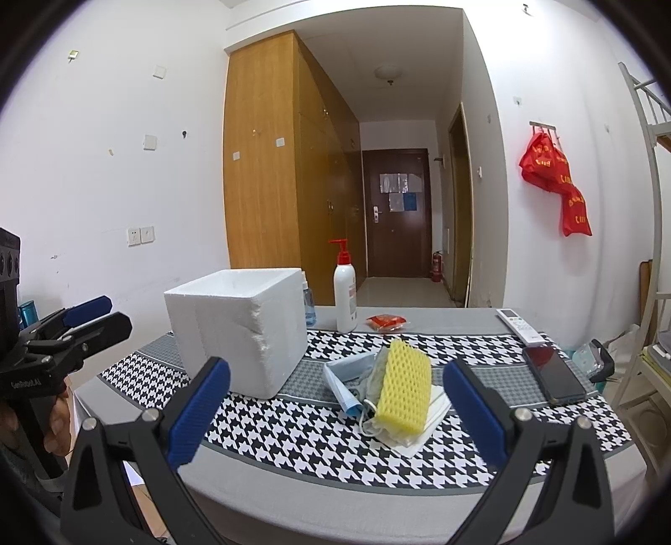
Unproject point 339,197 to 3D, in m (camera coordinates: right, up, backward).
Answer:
(0.035, 0.905, -2.547)

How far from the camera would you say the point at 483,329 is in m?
0.508

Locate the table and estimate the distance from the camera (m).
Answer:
(336,499), 0.183 m

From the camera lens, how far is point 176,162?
1.208 m

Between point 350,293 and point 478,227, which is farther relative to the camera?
point 478,227

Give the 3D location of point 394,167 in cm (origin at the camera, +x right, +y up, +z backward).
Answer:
(90.1, 181.9, -361.5)

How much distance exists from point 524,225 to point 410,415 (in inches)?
54.62

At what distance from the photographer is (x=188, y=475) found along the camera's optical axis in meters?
0.193

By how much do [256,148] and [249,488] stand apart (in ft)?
5.992

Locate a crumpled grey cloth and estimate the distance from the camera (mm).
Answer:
(373, 375), 307 mm

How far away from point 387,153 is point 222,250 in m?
3.061

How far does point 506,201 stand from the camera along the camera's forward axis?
1148 mm

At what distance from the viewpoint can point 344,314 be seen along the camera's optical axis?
543 mm

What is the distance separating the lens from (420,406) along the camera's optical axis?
0.259 metres

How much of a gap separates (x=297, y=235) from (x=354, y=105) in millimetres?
2521

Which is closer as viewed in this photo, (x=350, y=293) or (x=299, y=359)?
(x=299, y=359)

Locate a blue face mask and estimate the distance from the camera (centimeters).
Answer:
(337, 383), 31.5 centimeters

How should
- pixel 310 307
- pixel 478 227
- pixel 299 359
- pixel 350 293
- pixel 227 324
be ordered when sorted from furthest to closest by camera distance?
pixel 478 227, pixel 310 307, pixel 350 293, pixel 299 359, pixel 227 324

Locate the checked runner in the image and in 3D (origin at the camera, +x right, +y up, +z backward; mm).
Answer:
(294, 428), at (-53, -181, -288)

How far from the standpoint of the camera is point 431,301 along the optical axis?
2898 millimetres

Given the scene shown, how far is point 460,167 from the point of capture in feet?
7.811
